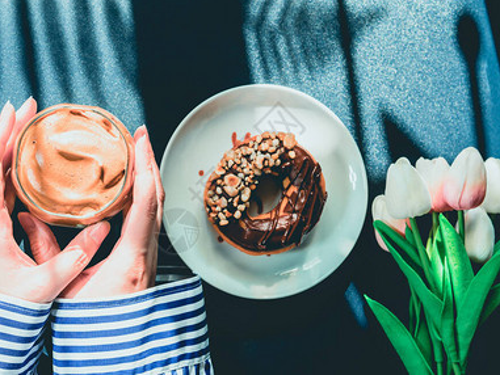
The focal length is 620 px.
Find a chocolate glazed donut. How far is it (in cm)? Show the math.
Pixel: (246, 181)
Endpoints: (227, 241), (301, 147)
Size in pixels = √((301 − 227)² + (241 − 147)²) = 120 px
True size ≈ 9.4 cm
Distance = focal length × true size ÷ size in pixels = 620 × 9.4 ÷ 120 = 48.6 cm
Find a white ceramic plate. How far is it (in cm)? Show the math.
Pixel: (206, 155)
Endpoints: (235, 89), (290, 294)
Size in pixels = √((290 − 235)² + (294 − 89)²) = 212 px
True size ≈ 16.9 cm
Distance = focal length × true size ÷ size in pixels = 620 × 16.9 ÷ 212 = 49.4 cm
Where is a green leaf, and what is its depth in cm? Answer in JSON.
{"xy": [478, 298], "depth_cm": 41.0}
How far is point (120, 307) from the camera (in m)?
0.422
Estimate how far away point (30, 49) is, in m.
0.514
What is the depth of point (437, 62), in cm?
53.3
